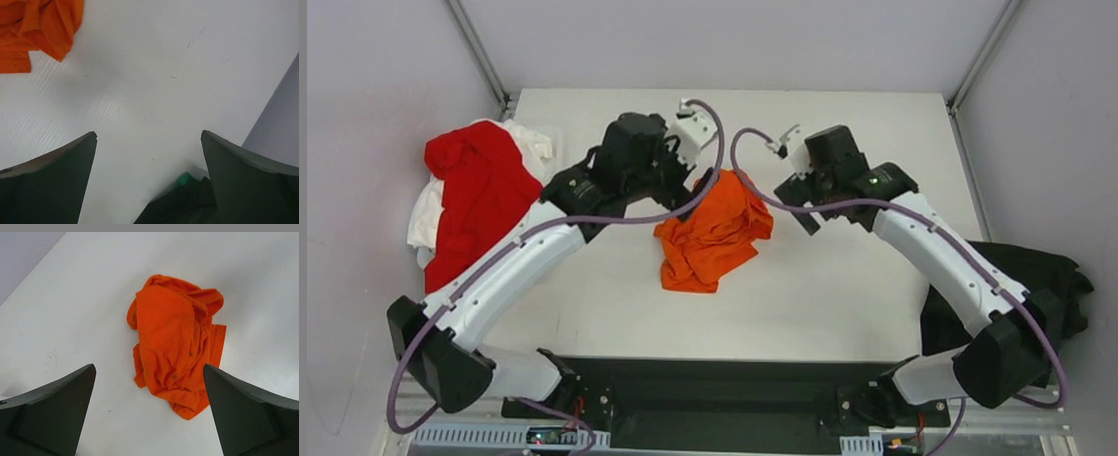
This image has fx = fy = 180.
Q: Does the orange cloth at (37, 28) appear on the left or right relative to the tool tip?
A: right B: left
A: B
Q: What's the along-axis gap between the gripper tips and the orange cloth at (37, 28)?
A: 13.4cm B: 19.5cm
A: A
